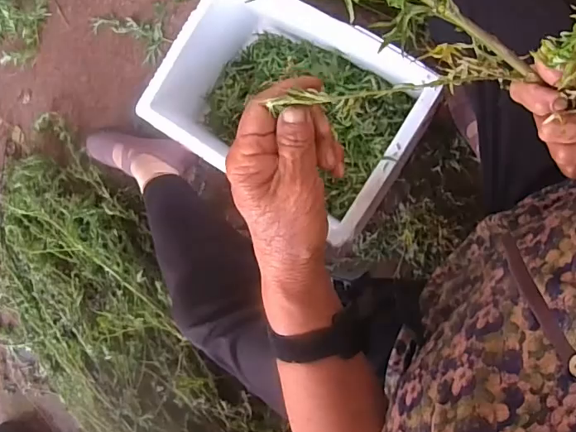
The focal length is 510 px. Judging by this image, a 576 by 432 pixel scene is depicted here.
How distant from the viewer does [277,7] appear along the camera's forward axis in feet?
3.093

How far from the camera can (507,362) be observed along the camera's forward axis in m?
0.254

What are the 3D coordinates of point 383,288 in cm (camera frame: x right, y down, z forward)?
(9.8, 7.4, 51.1)

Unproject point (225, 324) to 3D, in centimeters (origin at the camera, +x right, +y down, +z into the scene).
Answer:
(-7.4, 12.9, 59.2)

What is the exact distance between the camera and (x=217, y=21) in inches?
32.11

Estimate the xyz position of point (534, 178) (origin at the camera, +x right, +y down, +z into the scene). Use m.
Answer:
(0.259, -0.039, 0.488)

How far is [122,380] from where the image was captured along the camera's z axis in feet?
2.938

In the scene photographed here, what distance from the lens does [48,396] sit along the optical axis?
1.101 metres

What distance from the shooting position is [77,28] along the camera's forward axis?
3.555 feet

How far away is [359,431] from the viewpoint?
347mm

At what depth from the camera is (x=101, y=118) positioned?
1059 millimetres

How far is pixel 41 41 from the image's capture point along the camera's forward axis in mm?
1121
